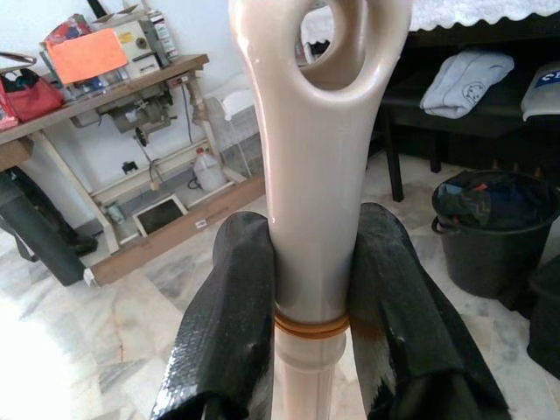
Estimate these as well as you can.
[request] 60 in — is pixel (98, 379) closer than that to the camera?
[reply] Yes
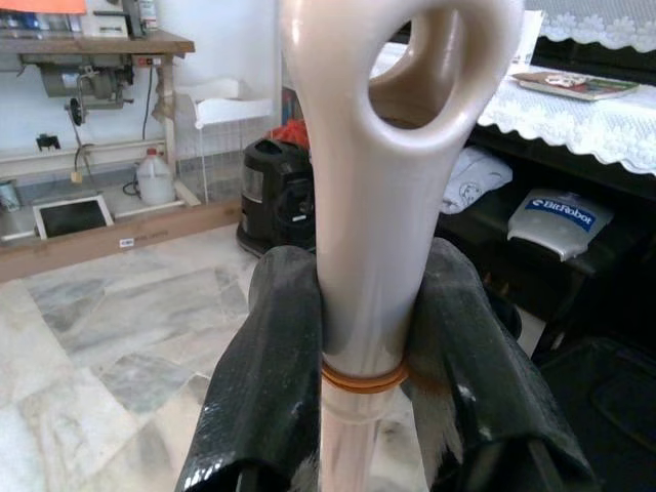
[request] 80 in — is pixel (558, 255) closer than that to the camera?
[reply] Yes
